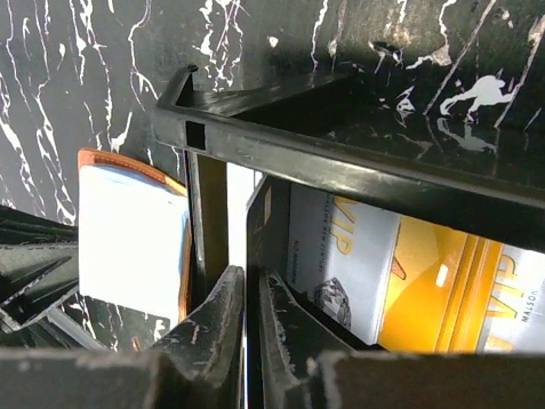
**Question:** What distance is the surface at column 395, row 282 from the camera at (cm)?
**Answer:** 16.7

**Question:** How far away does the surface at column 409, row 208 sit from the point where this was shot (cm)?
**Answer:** 8.7

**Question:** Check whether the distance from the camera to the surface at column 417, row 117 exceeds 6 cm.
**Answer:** yep

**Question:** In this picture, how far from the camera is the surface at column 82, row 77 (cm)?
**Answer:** 26.5

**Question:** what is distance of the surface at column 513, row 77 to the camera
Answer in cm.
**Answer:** 13.8

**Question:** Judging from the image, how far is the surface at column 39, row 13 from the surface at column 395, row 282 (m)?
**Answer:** 0.255

